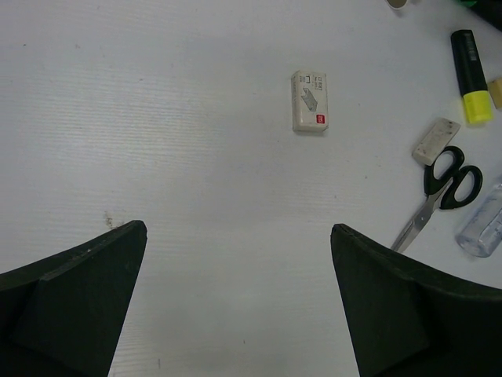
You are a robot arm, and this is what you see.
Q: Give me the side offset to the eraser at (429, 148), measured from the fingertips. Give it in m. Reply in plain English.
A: Measured sideways from the fingers, the position of the eraser at (429, 148) is 0.188 m to the right.
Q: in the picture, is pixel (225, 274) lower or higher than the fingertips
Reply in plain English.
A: Pixel (225, 274) is lower in the picture.
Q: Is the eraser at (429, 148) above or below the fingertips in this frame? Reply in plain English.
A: In the frame, the eraser at (429, 148) is above the fingertips.
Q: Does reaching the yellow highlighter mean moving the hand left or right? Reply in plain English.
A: To reach the yellow highlighter, the hand has to go right.
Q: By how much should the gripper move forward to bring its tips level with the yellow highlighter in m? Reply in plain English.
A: Looking down the gripper's axis, the fingertips are behind the yellow highlighter by 0.216 m.
